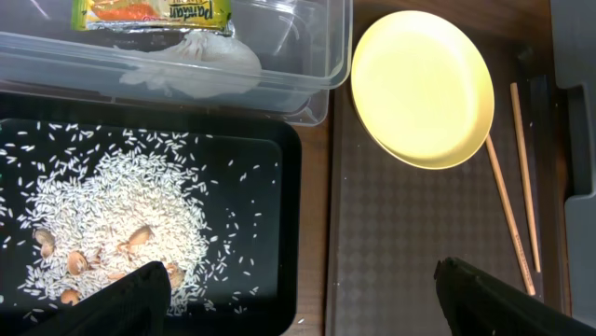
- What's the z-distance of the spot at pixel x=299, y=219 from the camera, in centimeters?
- The spot at pixel x=299, y=219 sits about 28.7 cm away.
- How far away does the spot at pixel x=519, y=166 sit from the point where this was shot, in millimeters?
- 383 mm.
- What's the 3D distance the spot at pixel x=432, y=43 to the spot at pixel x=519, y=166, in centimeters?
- Roughly 19.2 cm in a straight line.
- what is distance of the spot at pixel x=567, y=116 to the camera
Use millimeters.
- 408 mm, roughly.
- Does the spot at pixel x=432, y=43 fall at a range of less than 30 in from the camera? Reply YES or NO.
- YES.
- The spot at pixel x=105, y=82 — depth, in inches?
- 9.5 in.
